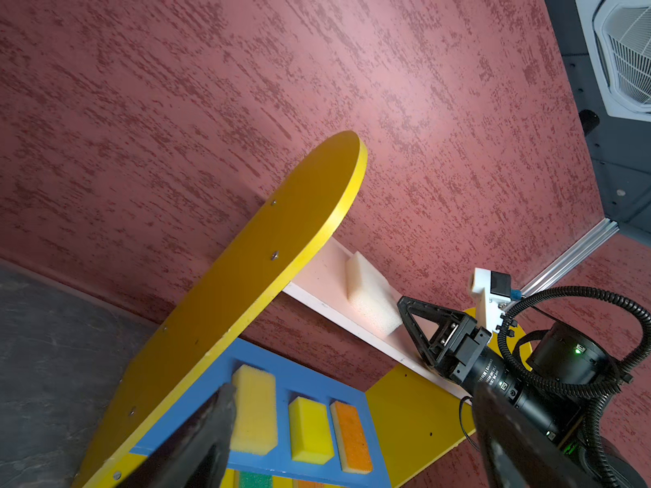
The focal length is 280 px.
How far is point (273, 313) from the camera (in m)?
0.667
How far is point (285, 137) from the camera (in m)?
0.487
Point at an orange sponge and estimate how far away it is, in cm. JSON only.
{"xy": [352, 443], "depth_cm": 53.9}
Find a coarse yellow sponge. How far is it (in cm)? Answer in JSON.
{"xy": [309, 421], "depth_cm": 47.9}
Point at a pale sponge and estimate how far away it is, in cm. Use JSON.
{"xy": [254, 436], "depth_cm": 39.1}
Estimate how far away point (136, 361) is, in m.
0.465
